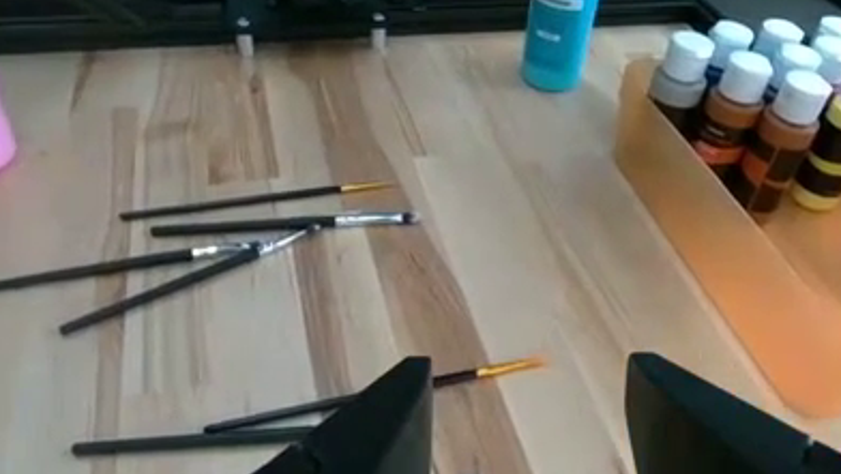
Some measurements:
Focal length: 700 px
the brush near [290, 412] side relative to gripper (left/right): left
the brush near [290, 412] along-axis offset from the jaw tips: 7 in
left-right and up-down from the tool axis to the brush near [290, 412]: left 4 in; down 5 in
